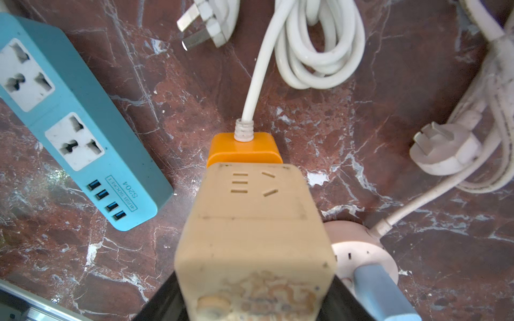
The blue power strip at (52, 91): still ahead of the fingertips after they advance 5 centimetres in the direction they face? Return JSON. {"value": true}
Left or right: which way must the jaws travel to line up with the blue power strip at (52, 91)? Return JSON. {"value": "left"}
